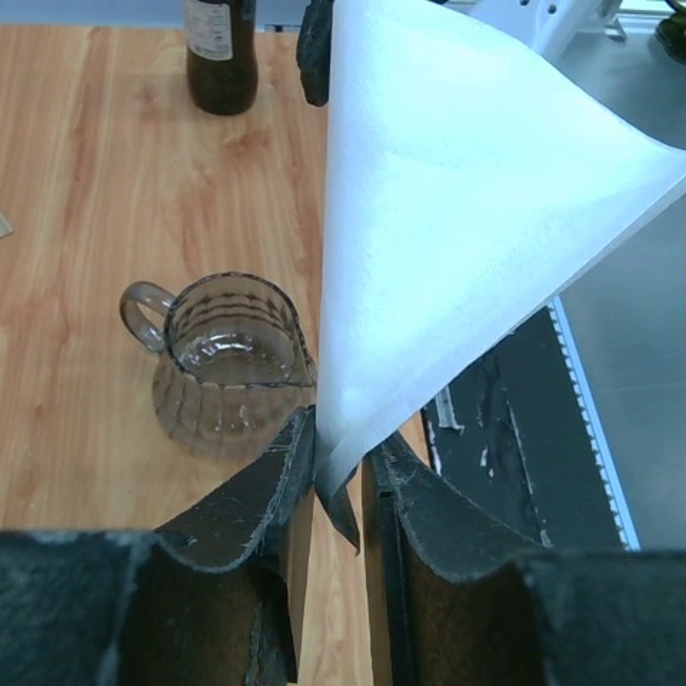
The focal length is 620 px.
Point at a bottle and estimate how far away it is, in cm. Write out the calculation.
Pixel: (216, 77)
Opposite edges: (187, 58), (254, 56)
Span in pixels = sqrt((254 - 187)^2 + (58 - 56)^2) = 67 px
Physical span: about 5.6 cm
Depth = focal length * physical span / span in pixels = 620 * 5.6 / 67 = 51.8 cm
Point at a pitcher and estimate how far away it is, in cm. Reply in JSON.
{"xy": [227, 360], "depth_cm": 41.7}
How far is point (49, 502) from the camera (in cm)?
38.3
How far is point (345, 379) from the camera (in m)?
0.126
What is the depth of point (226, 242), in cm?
49.4
